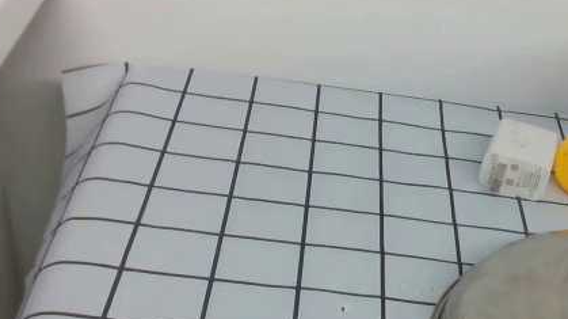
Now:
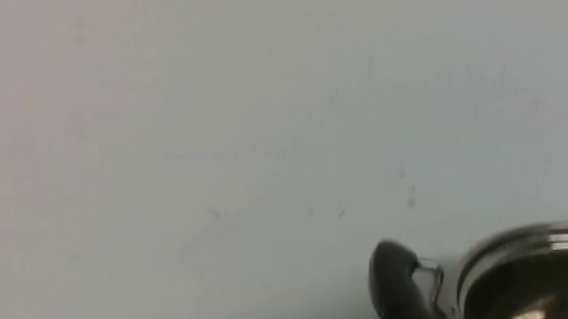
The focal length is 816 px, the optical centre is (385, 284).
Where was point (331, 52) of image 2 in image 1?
out of view
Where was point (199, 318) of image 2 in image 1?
[529, 36]
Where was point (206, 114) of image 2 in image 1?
out of view
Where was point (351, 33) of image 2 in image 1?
out of view
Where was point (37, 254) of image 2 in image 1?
out of view
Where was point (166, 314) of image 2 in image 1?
[507, 28]
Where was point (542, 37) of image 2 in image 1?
out of view
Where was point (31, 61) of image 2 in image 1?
out of view
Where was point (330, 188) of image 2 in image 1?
out of view
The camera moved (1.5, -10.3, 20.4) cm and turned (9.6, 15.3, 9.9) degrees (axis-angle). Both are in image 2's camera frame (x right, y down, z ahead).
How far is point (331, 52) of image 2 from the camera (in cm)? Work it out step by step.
In image 1: out of view, so can't triangulate
Depth by eye ≈ 41.2 cm
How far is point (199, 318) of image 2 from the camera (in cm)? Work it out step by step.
In image 1: (529, 36)
Lens distortion: small
Without the rotation = (529, 36) rotated by (-9.6, -15.3, -9.9) degrees = (277, 179)
Shift in y = 179 - 318 = -139 px
Pixels from centre = 179 - 284 = -105 px
Depth = (focal length · move down - pixels from centre · move ahead) / shift = (816 · (-10.3) - (-105) · 20.4) / (-139) = (-8404.8 - (-2142)) / (-139) = -6262.8 / (-139) = 45.1 cm
